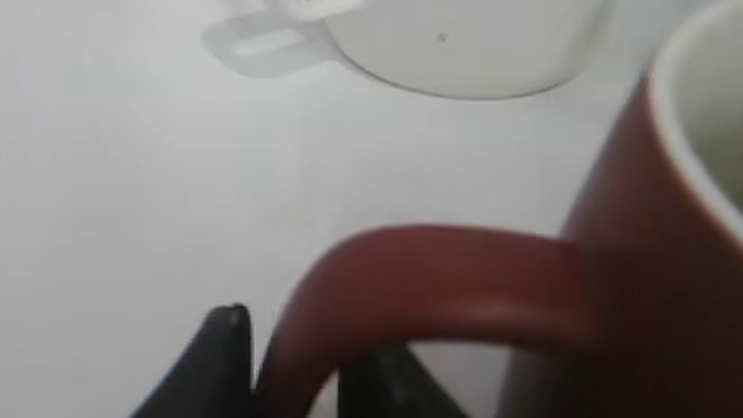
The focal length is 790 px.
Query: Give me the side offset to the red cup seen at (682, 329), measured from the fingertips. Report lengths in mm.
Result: 35 millimeters right
